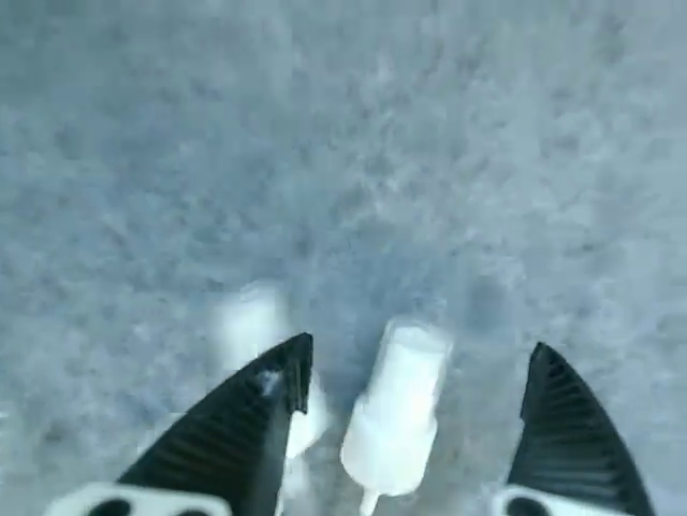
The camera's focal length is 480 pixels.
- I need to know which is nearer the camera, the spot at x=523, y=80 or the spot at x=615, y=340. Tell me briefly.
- That would be the spot at x=523, y=80.
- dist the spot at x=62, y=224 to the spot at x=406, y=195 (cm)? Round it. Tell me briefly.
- Approximately 9 cm.
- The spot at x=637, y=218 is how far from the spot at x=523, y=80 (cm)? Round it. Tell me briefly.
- Estimated: 4 cm.
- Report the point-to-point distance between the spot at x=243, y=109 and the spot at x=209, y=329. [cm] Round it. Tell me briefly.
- It's about 6 cm.
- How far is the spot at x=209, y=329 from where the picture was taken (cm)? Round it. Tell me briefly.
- That's 13 cm.
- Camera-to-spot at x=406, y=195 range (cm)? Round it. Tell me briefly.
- 12 cm from the camera.
